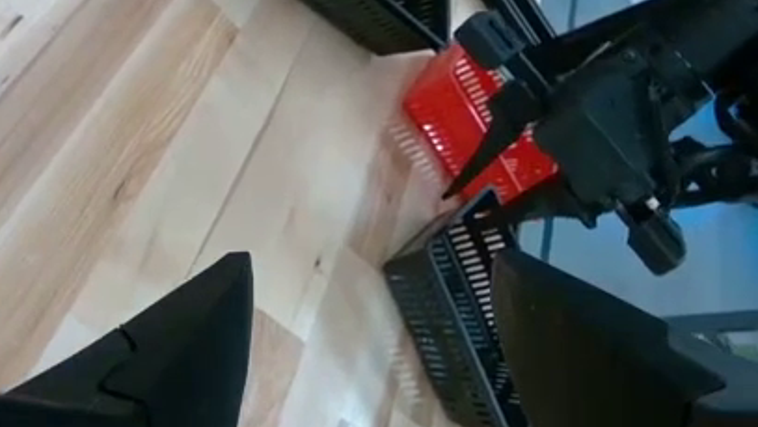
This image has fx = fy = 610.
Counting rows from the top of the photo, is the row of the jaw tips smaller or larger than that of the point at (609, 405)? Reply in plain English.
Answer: The row number is smaller for the jaw tips.
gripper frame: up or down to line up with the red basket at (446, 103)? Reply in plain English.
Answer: To aim directly at the red basket at (446, 103), the end effector must shift, in its own frame, down.
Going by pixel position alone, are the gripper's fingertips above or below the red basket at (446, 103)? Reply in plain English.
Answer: The gripper's fingertips appear below the red basket at (446, 103) in the 2D image.
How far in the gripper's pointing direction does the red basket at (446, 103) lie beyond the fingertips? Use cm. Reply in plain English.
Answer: Measured along the approach axis, the fingertips are short of the red basket by 37.8cm.
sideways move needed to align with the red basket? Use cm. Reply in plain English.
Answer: The left/right gap between the gripper fingers and the red basket measures 9.2cm right.
